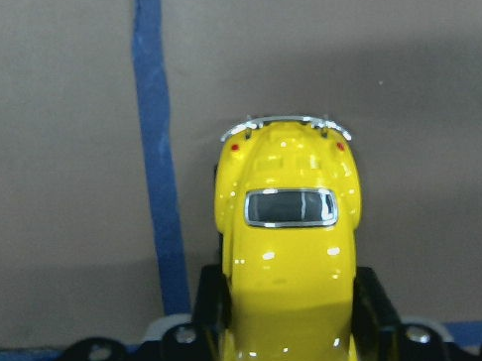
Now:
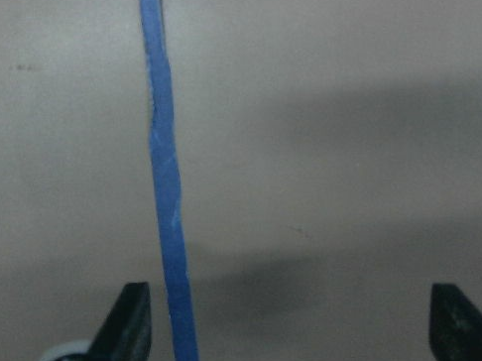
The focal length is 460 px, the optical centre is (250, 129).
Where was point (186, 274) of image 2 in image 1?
[176, 208]
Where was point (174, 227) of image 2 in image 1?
[161, 152]
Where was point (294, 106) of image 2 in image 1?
[309, 7]
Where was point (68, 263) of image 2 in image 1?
[37, 191]
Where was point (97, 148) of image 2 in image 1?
[69, 54]
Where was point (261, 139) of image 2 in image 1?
[268, 47]
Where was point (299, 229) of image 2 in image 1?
hidden
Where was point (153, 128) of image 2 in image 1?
[136, 31]
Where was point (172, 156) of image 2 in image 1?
[159, 66]
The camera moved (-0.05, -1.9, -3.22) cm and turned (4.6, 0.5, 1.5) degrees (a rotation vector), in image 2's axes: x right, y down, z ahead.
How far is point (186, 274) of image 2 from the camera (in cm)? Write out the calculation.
Match in image 1: (176, 208)
Lens distortion: small
With the camera's turn undone = (176, 208) rotated by (-4.6, -0.5, -1.5) degrees = (173, 249)
Disparity in y = 249 - 274 = -25 px
Pixels from centre = 249 - 129 = 120 px
Depth = (focal length * move down - pixels from centre * move ahead) / disparity = (460 * (-1.9) - 120 * (-3.22)) / (-25) = (-874 - (-386.4)) / (-25) = -487.6 / (-25) = 19.5 cm
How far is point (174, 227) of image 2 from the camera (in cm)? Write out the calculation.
Match in image 1: (161, 152)
Lens distortion: small
With the camera's turn undone = (161, 152) rotated by (-4.6, -0.5, -1.5) degrees = (157, 192)
Disparity in y = 192 - 227 = -35 px
Pixels from centre = 192 - 129 = 63 px
Depth = (focal length * move down - pixels from centre * move ahead) / disparity = (460 * (-1.9) - 63 * (-3.22)) / (-35) = (-874 - (-202.86)) / (-35) = -671.14 / (-35) = 19.2 cm
